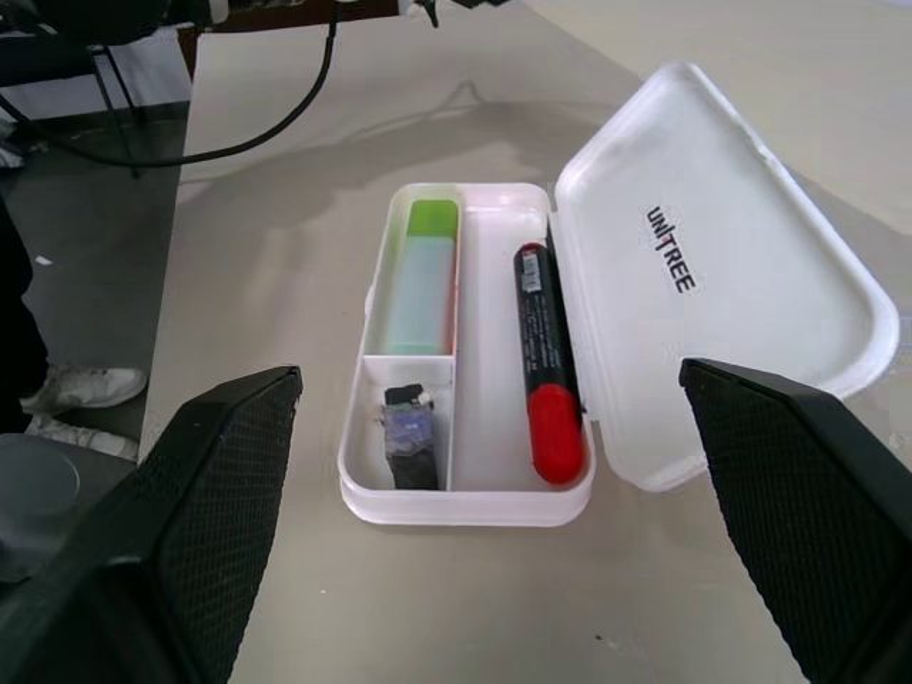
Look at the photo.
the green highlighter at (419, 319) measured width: 0.029 m
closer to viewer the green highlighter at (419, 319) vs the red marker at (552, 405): The red marker
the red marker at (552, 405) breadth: 0.020 m
